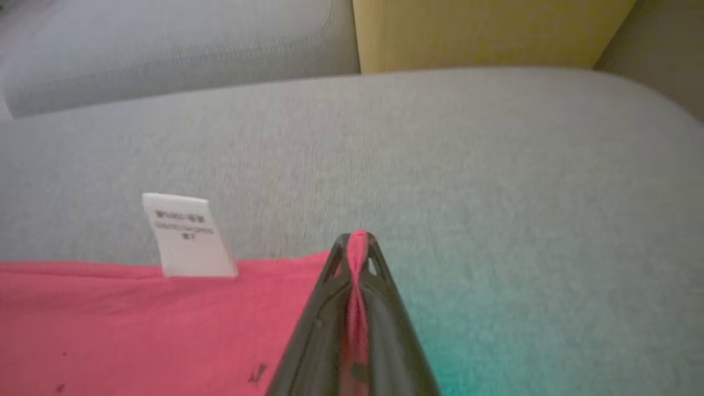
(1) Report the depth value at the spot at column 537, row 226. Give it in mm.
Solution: 140 mm.
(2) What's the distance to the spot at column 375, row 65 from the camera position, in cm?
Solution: About 34.6 cm from the camera.
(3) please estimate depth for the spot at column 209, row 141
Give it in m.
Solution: Its depth is about 0.191 m.
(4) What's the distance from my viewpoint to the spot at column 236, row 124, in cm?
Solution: Close to 20.2 cm.
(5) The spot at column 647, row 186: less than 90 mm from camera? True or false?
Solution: False.
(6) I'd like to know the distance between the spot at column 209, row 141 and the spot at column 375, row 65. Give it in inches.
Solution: Roughly 9.8 in in a straight line.
